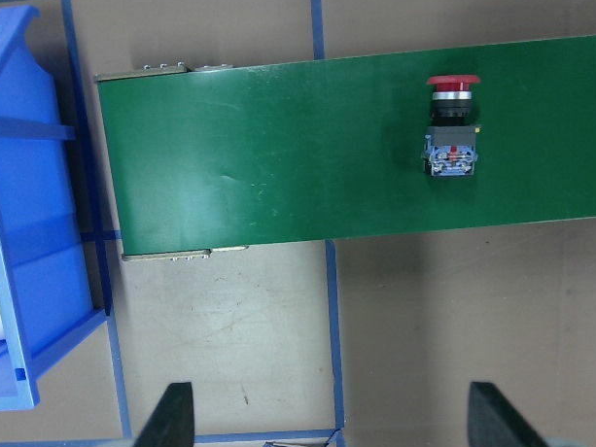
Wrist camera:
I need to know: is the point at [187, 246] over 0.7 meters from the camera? no
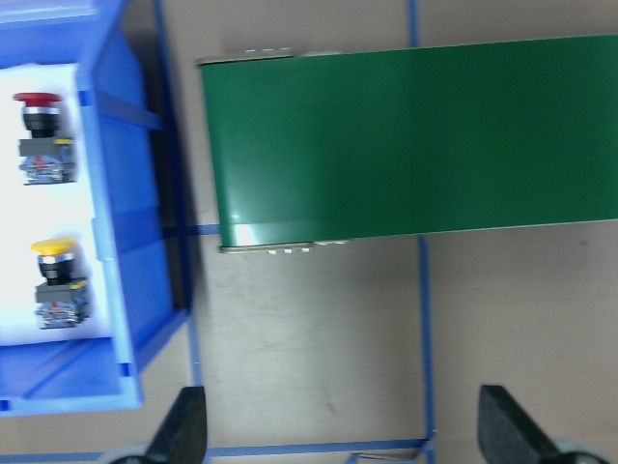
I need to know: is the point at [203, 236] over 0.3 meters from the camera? yes
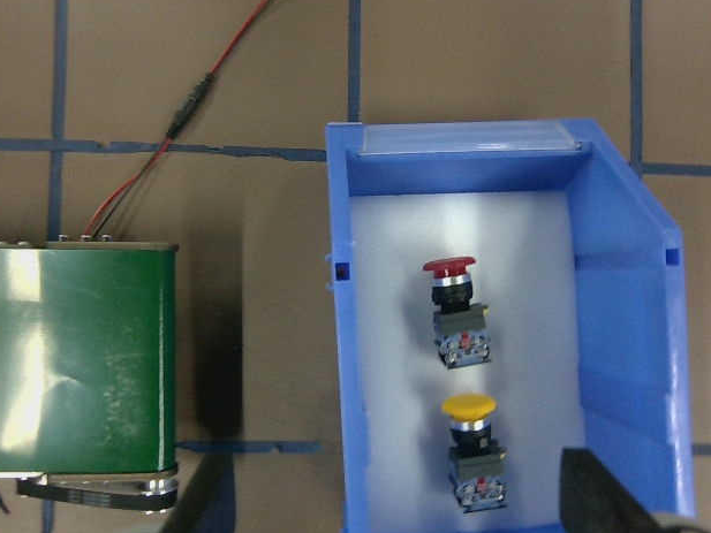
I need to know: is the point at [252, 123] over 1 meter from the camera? no
